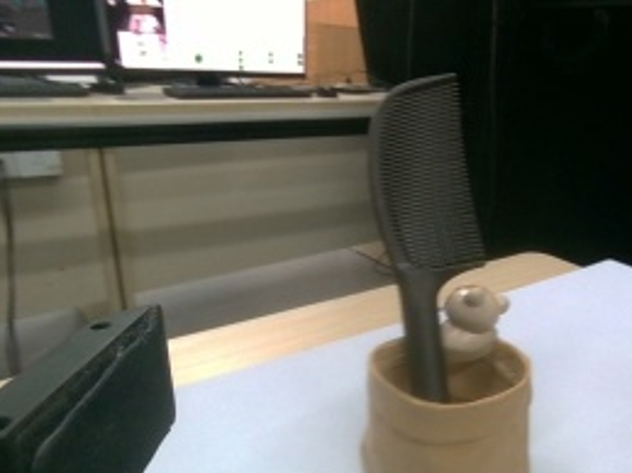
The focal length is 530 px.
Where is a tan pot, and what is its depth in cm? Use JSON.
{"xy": [442, 449], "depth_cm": 22.0}
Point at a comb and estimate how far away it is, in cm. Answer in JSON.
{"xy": [420, 198], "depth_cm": 25.5}
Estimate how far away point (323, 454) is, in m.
0.293
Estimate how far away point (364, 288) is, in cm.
209.3
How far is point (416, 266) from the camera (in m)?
0.252
